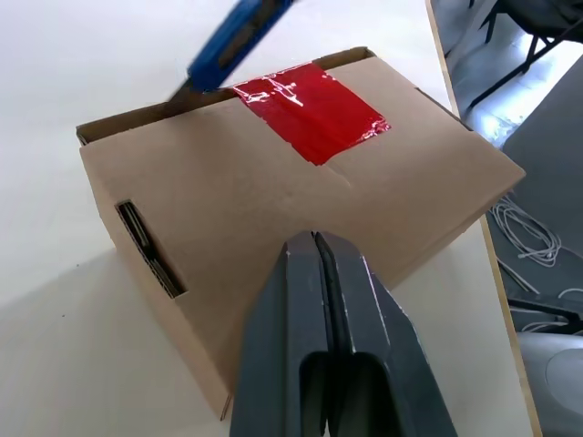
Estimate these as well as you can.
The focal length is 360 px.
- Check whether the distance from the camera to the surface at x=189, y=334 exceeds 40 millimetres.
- Yes.
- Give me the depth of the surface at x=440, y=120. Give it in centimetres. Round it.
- Roughly 15 centimetres.
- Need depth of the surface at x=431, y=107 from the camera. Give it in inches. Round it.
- Roughly 6 inches.
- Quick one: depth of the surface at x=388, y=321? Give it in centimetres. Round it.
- Roughly 6 centimetres.
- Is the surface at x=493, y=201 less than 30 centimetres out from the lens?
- Yes.
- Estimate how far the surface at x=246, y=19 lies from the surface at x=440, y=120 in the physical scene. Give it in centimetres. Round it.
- Roughly 9 centimetres.
